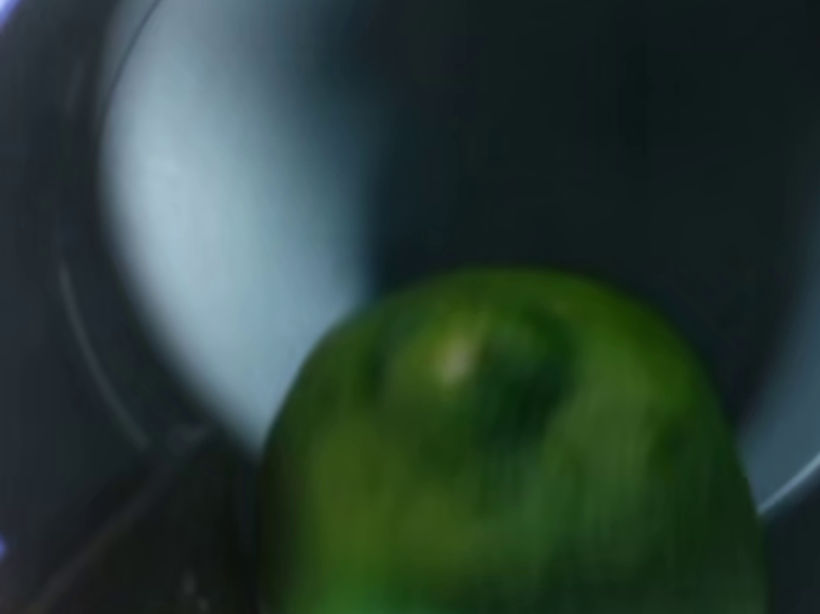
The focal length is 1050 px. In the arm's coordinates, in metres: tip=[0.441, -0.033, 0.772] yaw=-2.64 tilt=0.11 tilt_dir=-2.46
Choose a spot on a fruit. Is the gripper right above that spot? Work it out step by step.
Fruit: at (511, 471)
Spot straight below the gripper: (591, 490)
Error right in the picture ≈ -0.010 m
Error up in the picture ≈ 0.012 m
Picture right, in the arm's axes = (cos(yaw), sin(yaw)) = (cos(-2.64), sin(-2.64)) = (-0.877, -0.481)
Picture up, in the arm's axes = (-sin(yaw), cos(yaw)) = (0.481, -0.877)
Move = error right × picture right + error up × picture up = -0.010 × (-0.877, -0.481) + 0.012 × (0.481, -0.877) = (0.015, -0.006) m
Goal = tip + move = (0.441, -0.033) + (0.015, -0.006) = (0.456, -0.039) m
Length of the move = √(0.015² + (-0.006)²) = 0.016 m
Lined up (within 0.02 m)? 0.016 < 0.02, so yes
